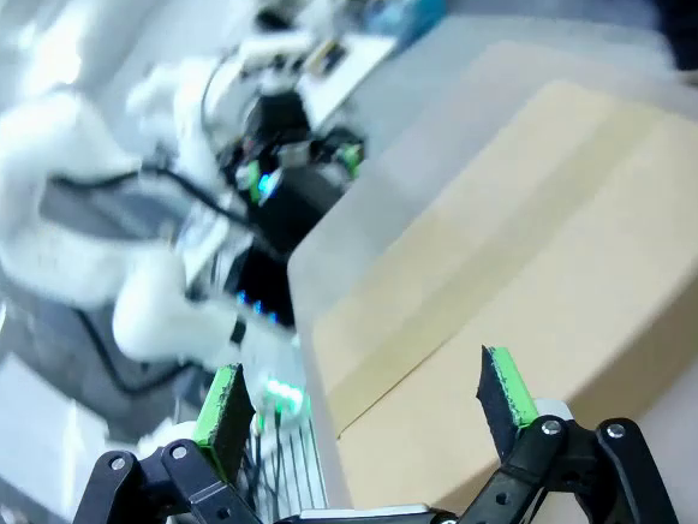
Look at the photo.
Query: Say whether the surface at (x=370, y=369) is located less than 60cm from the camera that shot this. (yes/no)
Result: Yes
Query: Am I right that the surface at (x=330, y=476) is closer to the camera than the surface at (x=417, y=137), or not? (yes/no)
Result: Yes
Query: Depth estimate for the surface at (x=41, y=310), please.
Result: 292.9cm
